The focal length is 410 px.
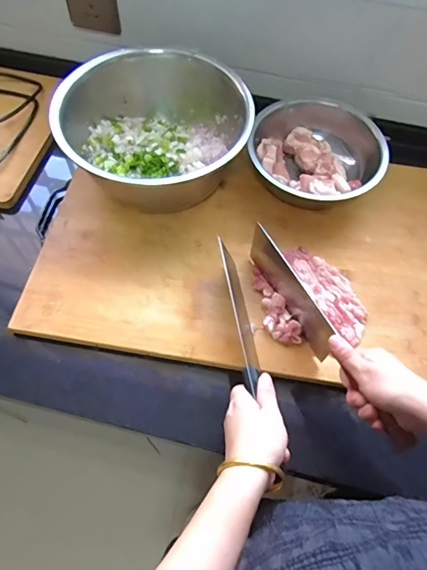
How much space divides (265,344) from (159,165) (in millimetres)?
313

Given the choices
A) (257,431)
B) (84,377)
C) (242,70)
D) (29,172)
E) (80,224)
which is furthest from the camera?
(242,70)

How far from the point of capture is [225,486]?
1.125 ft

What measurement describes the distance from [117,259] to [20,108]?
1.203ft

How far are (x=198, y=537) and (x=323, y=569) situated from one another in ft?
0.435

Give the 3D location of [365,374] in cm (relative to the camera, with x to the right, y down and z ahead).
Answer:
(15.1, 8.8, 41.0)

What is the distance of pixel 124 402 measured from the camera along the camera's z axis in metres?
0.513

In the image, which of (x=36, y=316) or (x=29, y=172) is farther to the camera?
(x=29, y=172)

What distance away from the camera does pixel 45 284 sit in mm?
564

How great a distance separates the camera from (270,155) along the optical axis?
2.111 feet

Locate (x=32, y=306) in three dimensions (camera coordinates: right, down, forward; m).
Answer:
(-0.239, 0.028, 0.547)

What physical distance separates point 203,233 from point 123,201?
0.432ft

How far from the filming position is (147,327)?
54.1 cm

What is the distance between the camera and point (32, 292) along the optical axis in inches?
21.92

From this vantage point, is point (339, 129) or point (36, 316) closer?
point (36, 316)

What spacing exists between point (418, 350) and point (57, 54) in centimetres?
81.4

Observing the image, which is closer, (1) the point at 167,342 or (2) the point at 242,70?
(1) the point at 167,342

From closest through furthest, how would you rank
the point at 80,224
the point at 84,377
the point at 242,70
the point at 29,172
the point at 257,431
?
the point at 257,431
the point at 84,377
the point at 80,224
the point at 29,172
the point at 242,70

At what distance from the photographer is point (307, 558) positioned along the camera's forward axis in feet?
0.719

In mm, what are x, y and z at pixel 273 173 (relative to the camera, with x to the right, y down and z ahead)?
(93, -172, 641)

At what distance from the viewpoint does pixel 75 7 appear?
0.668 meters

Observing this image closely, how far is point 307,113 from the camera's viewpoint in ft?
2.218

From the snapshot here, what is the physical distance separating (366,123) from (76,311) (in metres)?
0.512
